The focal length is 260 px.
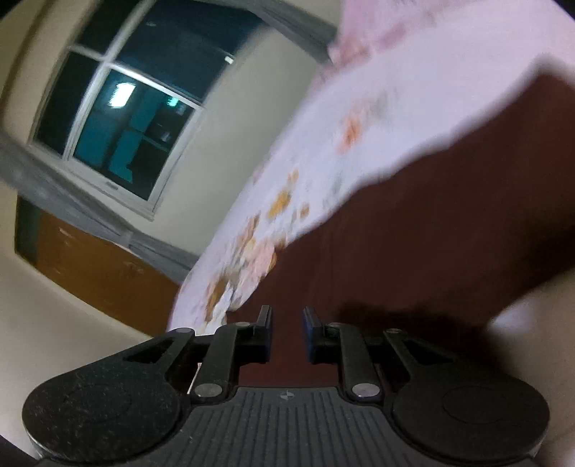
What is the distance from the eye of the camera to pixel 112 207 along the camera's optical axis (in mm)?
1727

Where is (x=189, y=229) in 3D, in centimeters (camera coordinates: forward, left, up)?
(188.6, 70.6, 13.5)

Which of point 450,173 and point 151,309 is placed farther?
point 151,309

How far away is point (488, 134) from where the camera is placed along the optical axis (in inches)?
4.87

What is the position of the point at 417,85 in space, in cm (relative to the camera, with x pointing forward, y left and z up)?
(22.6, -14.3, 17.6)

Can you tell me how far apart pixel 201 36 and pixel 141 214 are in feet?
4.457

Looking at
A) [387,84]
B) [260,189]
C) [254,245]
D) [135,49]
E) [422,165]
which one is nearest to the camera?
[422,165]

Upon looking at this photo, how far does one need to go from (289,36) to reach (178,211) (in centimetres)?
142.3

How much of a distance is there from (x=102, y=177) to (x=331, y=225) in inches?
82.41

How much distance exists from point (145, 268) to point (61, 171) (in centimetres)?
111.4

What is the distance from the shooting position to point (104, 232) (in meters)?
1.640

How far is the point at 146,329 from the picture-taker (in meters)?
2.279

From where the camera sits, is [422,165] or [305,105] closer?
[422,165]

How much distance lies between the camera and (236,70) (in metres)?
1.428

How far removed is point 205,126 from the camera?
1.583 m

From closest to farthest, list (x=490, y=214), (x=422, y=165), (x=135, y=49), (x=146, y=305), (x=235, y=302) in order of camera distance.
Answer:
(x=490, y=214) → (x=422, y=165) → (x=235, y=302) → (x=135, y=49) → (x=146, y=305)

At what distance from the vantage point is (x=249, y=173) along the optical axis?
1.741 meters

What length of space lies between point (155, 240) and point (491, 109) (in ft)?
6.759

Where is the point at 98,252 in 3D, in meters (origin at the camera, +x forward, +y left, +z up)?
(1.855, 1.570, -0.032)

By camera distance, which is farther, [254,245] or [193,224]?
[193,224]

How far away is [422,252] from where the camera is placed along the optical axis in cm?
14.2

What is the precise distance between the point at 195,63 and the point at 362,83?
156.8 cm

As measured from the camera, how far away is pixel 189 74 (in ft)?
4.700
